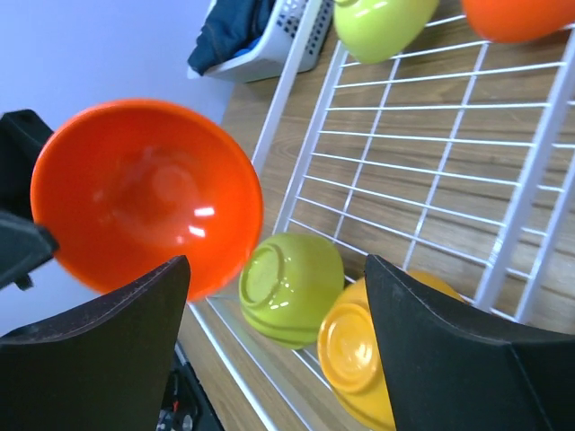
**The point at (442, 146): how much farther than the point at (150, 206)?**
11.2 cm.

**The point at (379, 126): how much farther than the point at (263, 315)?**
8.8 cm.

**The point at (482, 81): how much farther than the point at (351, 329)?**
8.7 cm.

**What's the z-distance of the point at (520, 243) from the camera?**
24.8 cm.

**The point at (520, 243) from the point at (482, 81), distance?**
14.9 cm.

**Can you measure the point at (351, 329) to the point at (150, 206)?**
14.3 cm.

